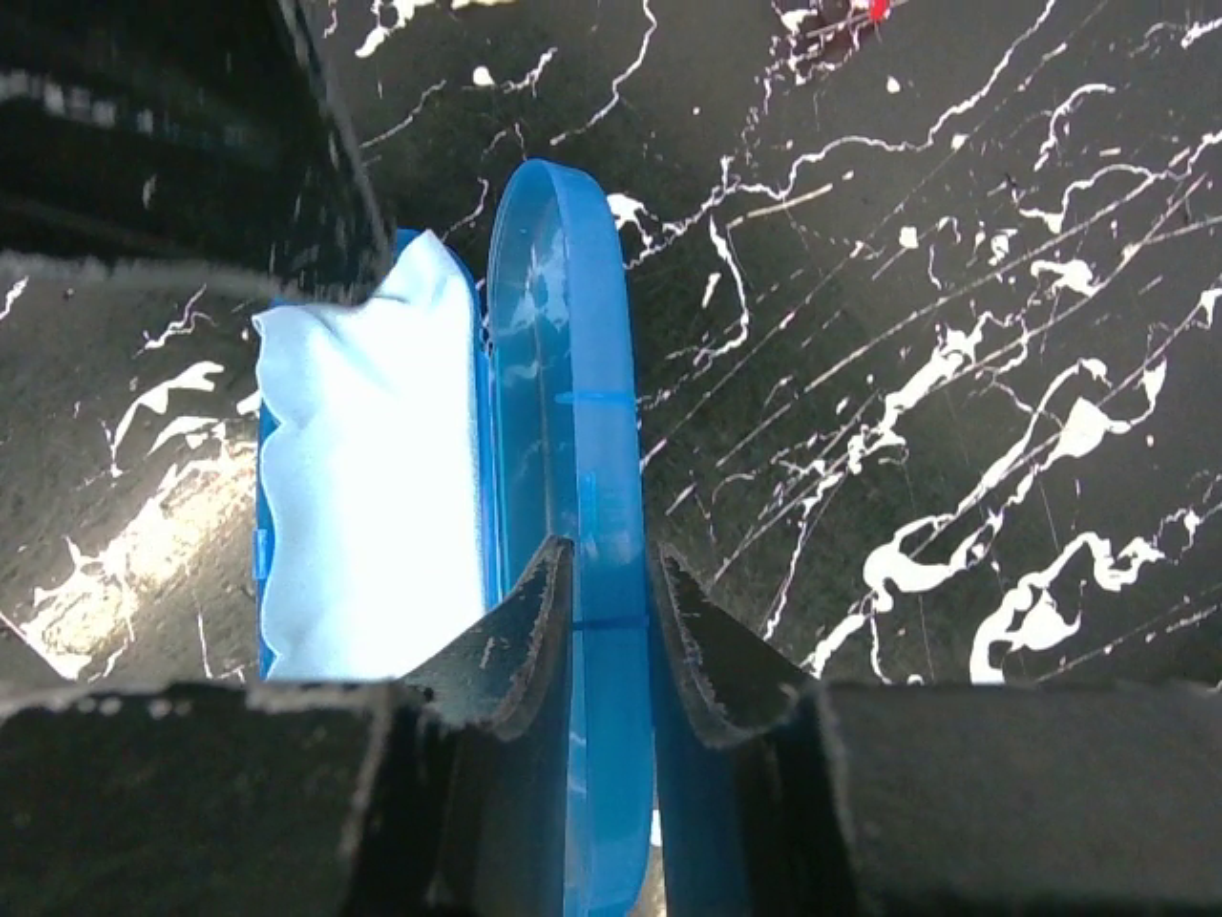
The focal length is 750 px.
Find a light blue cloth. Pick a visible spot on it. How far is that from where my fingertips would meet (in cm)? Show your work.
Where the fingertips would meet: at (609, 564), depth ≈ 14.9 cm
Light blue cloth: at (371, 457), depth ≈ 19.3 cm
Ahead = object depth - fingertip depth = 19.3 - 14.9 = 4.4 cm
Right of the fingertips ≈ -6.2 cm
Down from the fingertips ≈ -2.2 cm
Total distance = √(ahead² + right² + down²) = √(4.4² + (-6.2)² + (-2.2)²) = 7.9 cm
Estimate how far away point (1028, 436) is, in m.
0.228
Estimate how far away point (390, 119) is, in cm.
21.4
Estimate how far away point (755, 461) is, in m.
0.218
